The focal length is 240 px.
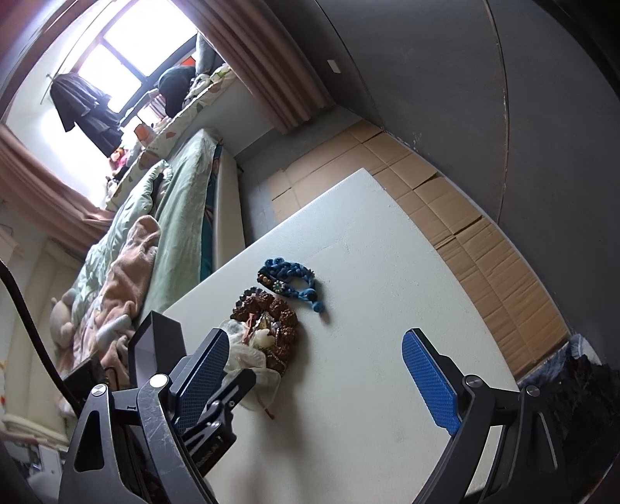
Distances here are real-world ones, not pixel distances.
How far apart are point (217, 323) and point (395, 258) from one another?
0.237 meters

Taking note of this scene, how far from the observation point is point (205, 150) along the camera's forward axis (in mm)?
1057

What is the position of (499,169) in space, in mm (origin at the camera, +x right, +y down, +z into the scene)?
(446, -234, 408)

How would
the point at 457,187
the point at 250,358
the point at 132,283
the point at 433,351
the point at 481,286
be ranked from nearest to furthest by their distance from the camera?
the point at 433,351, the point at 250,358, the point at 132,283, the point at 481,286, the point at 457,187

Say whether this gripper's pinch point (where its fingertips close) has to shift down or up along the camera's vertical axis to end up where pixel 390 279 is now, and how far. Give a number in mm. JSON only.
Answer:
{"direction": "up", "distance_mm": 25}

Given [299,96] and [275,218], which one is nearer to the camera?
[275,218]

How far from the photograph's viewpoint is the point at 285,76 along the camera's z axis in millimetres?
1108

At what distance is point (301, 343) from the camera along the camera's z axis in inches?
8.79

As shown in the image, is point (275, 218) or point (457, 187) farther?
point (275, 218)

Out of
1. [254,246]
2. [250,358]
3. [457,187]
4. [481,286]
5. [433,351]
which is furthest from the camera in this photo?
[457,187]

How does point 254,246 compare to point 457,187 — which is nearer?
point 254,246

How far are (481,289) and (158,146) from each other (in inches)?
76.39

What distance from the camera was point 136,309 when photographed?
0.447m

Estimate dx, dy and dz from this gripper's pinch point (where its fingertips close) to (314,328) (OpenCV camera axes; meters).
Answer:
(0.000, 0.022, 0.094)

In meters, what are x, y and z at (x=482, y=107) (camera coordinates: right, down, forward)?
(0.362, -0.343, 0.328)

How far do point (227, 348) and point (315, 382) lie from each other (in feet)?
0.401

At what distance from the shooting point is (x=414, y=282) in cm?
19.1

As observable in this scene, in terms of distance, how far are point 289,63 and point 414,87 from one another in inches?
39.29

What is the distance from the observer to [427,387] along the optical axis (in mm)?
81

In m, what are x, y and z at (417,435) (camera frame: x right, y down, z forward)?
(0.077, 0.125, 0.132)

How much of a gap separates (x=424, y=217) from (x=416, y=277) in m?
0.597

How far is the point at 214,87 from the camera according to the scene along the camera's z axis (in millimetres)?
1118

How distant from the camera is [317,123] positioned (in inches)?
54.19

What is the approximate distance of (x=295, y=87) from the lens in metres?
1.185

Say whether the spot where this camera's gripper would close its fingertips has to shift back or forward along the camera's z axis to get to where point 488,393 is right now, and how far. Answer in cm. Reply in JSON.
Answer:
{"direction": "back", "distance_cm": 7.2}

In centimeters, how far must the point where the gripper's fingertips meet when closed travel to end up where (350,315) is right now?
8.8

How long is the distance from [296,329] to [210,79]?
5.711 ft
